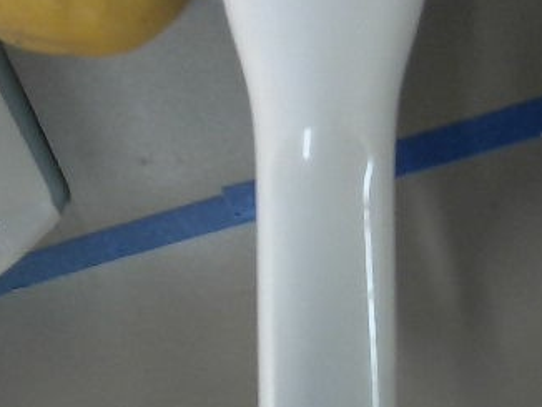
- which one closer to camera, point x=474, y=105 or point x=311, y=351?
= point x=311, y=351
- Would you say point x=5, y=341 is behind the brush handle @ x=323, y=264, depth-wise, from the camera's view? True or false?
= True.
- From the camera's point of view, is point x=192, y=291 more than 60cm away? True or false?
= False.
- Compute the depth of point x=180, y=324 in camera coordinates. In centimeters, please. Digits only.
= 22.7
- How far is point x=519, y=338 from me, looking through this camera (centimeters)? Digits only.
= 21.9
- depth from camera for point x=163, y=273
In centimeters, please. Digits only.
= 22.0
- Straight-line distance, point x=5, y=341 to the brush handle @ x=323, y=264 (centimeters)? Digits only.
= 14.8
